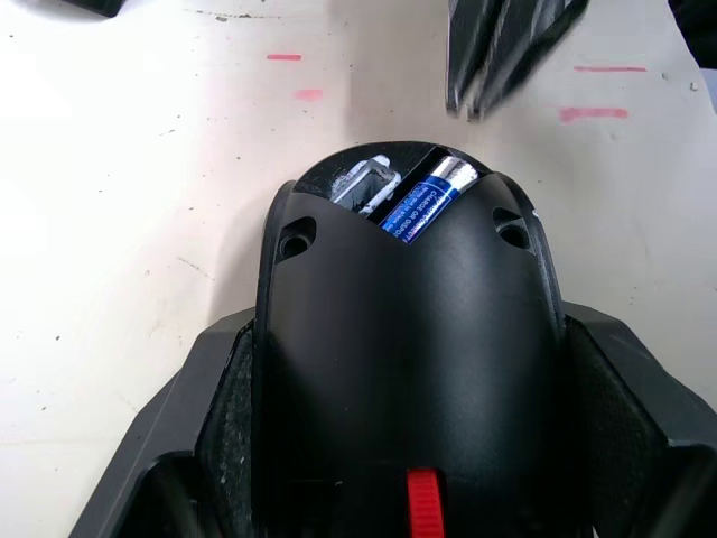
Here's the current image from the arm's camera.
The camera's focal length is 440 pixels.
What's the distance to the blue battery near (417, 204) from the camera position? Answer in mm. Depth: 89 millimetres.
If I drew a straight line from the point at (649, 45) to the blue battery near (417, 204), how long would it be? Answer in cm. It's about 11.9 centimetres.
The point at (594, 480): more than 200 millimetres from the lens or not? no
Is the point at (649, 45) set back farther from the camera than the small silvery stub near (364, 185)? yes
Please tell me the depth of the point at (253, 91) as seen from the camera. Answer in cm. It's 14.1 centimetres away.
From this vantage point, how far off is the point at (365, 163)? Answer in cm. 9.8 centimetres.
